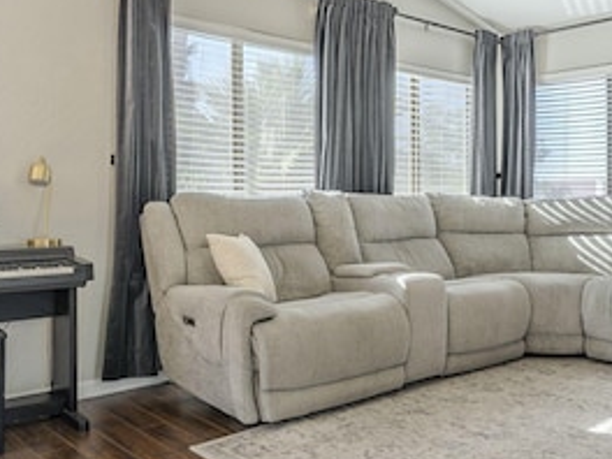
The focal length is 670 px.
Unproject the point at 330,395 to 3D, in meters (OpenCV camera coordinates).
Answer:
(0.12, 0.79, 3.23)

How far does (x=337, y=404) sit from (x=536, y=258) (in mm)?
2560

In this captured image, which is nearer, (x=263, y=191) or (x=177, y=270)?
(x=177, y=270)

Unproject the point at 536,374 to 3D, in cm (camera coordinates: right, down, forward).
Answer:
(137, 85, 397)

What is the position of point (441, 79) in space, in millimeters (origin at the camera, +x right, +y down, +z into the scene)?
(1171, -1291, 5677)

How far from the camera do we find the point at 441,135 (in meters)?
5.73

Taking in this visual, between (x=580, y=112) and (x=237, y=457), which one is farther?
(x=580, y=112)

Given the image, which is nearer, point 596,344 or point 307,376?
point 307,376

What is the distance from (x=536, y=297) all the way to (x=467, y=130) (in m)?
2.06

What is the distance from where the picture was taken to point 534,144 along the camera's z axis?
579cm

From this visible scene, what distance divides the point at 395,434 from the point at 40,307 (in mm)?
1864

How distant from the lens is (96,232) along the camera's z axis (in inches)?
146

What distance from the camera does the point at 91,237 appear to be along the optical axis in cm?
369

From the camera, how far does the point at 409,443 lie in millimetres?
2876

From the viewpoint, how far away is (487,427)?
10.0 ft

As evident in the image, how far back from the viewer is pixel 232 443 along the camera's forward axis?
2.94 metres

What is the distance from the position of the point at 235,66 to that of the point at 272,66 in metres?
0.30

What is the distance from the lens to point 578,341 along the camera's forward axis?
429cm

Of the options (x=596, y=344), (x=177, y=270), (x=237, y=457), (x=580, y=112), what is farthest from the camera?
(x=580, y=112)

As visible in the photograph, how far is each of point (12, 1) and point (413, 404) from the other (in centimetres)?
289

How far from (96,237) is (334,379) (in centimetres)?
153

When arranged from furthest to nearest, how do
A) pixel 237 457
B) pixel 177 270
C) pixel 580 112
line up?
pixel 580 112 → pixel 177 270 → pixel 237 457

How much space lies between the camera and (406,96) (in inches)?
214
